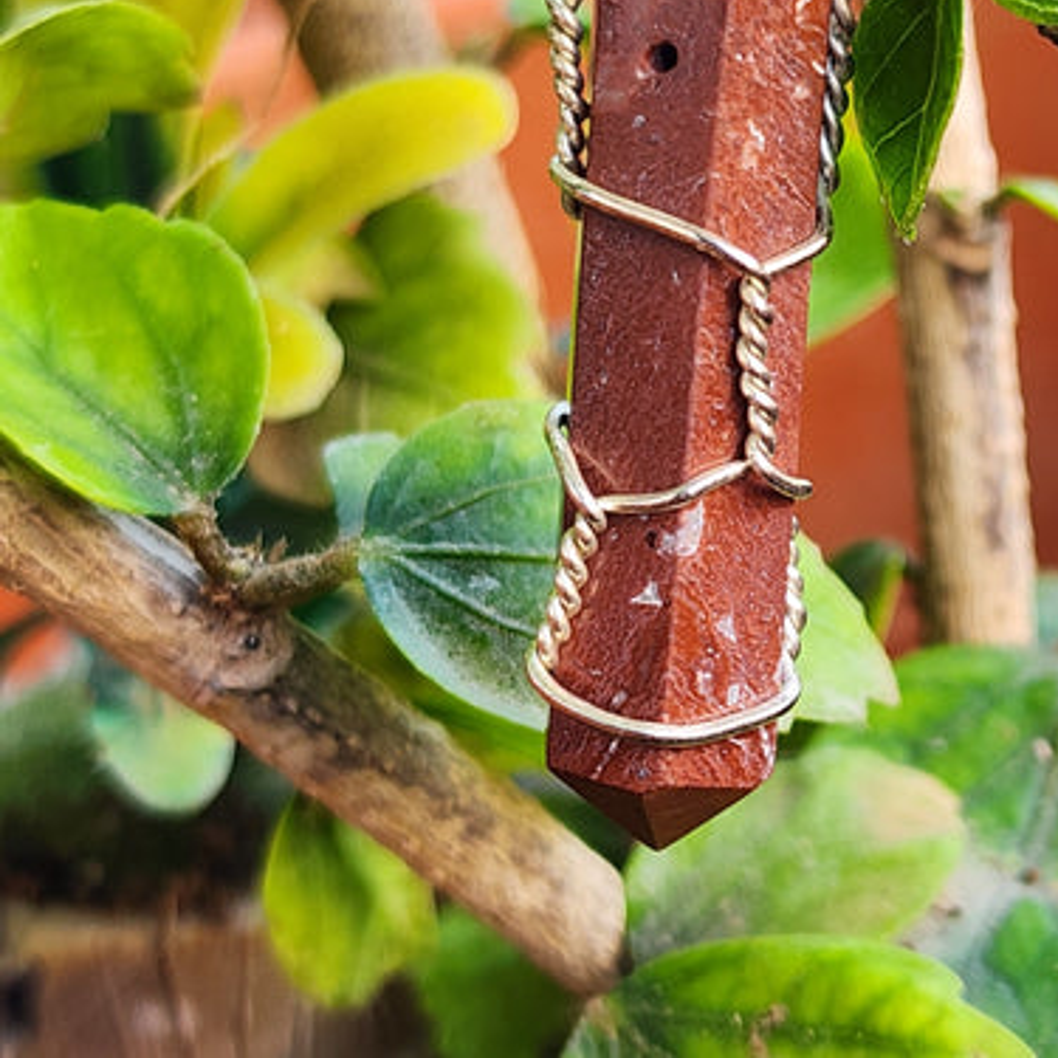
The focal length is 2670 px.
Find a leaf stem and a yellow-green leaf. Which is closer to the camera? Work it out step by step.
Leaf stem: at (297, 576), depth ≈ 12.8 cm
Yellow-green leaf: at (359, 159), depth ≈ 16.3 cm
Compare the depths: 12.8 < 16.3
Closer to the camera: leaf stem
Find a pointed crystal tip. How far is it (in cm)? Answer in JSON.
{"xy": [655, 808], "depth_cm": 12.1}
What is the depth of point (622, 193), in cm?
11.7
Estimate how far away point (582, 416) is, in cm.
12.0
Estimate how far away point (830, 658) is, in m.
0.13
